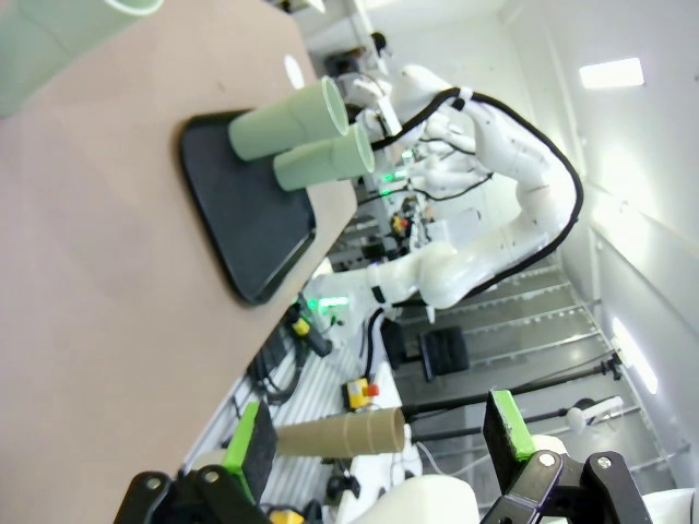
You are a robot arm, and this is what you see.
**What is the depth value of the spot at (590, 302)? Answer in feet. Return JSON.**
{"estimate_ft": 14.0}

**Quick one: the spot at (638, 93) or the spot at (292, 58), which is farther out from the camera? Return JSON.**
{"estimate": "spot at (638, 93)"}

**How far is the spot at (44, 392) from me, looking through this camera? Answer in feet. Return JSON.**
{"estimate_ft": 0.7}

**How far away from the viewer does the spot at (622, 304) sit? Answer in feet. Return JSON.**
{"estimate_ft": 11.6}

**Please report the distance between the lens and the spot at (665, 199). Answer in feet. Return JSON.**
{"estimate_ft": 8.0}

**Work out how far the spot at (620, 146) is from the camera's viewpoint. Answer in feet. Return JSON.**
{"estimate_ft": 9.6}

